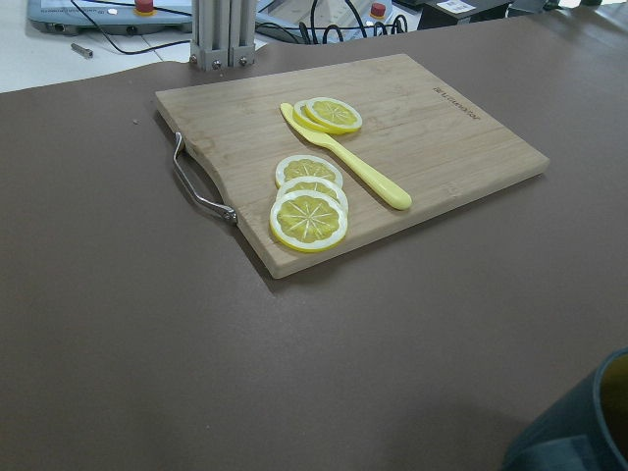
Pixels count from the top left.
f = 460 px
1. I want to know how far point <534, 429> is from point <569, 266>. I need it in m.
approximately 0.193 m
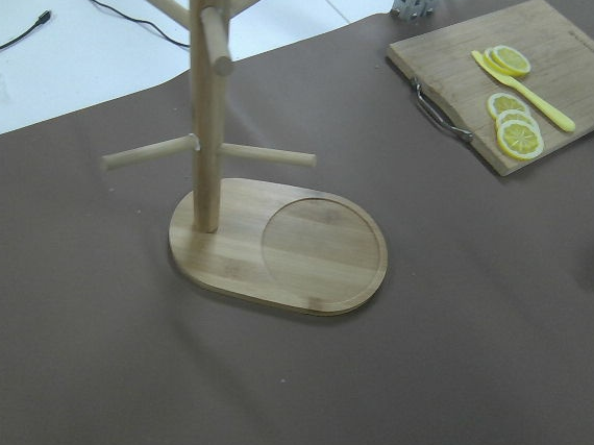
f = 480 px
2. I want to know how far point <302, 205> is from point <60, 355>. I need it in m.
approximately 0.264 m
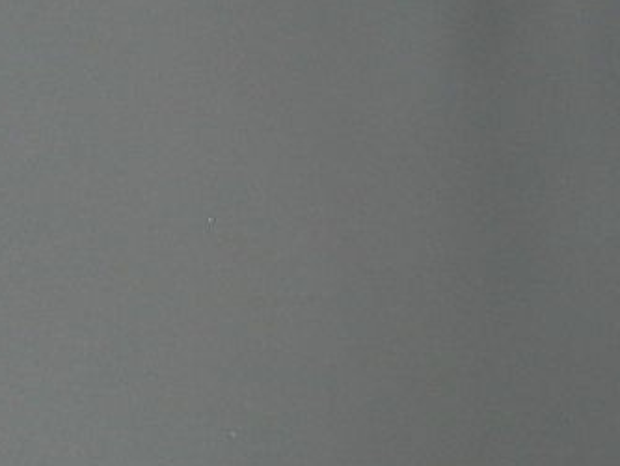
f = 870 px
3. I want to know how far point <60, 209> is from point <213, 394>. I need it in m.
approximately 0.109 m
